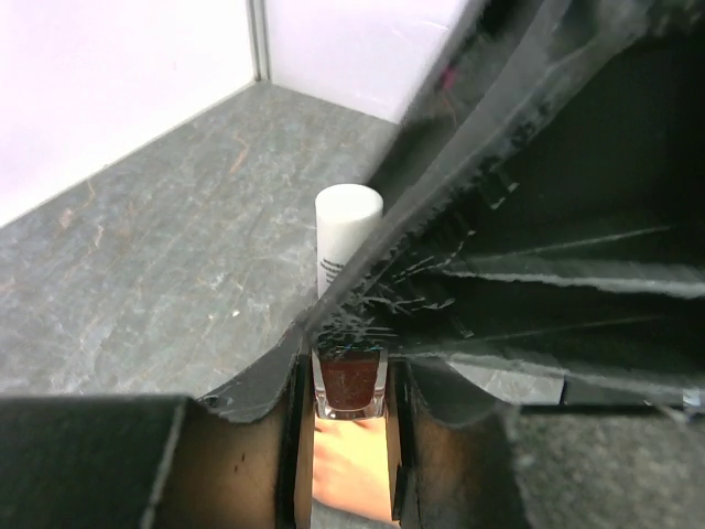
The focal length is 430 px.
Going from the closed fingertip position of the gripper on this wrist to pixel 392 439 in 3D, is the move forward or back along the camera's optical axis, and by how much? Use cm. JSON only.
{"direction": "back", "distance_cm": 3.5}

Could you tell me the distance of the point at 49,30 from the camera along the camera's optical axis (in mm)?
552

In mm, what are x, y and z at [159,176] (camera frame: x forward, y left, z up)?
(655, 305, 136)

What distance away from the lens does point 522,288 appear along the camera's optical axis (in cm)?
7.4

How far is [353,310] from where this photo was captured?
0.09m

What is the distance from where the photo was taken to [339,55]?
0.83 m

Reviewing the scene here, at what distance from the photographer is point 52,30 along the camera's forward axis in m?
0.56

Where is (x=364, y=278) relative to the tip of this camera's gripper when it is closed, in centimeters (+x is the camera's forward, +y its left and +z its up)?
(-6.7, -0.3, 1.6)

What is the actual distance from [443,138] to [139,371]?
17.22 inches

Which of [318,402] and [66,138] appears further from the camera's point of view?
[66,138]

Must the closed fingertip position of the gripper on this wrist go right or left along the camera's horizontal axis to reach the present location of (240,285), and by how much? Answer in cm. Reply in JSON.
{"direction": "left", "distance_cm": 14.1}

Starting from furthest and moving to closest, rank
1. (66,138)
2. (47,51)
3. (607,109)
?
(66,138) → (47,51) → (607,109)

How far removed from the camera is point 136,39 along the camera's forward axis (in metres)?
0.66

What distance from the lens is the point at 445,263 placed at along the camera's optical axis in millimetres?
75

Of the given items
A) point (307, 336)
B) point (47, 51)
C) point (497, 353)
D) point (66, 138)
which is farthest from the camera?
point (66, 138)

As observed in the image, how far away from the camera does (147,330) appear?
1.540ft

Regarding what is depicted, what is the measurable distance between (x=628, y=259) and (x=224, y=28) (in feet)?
3.00

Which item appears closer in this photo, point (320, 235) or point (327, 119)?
point (320, 235)

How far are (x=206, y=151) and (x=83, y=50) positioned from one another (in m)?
0.21

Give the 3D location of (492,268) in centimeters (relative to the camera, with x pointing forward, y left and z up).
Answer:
(7.3, -2.3, 0.0)

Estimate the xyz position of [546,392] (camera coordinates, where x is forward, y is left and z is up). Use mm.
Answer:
(448, -196, -132)

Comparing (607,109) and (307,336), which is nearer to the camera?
(607,109)

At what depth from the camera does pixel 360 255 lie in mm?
86

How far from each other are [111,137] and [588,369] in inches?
30.84

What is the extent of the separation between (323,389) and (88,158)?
0.71m

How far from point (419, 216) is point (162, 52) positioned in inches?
31.57

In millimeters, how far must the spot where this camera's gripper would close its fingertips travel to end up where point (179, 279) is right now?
429
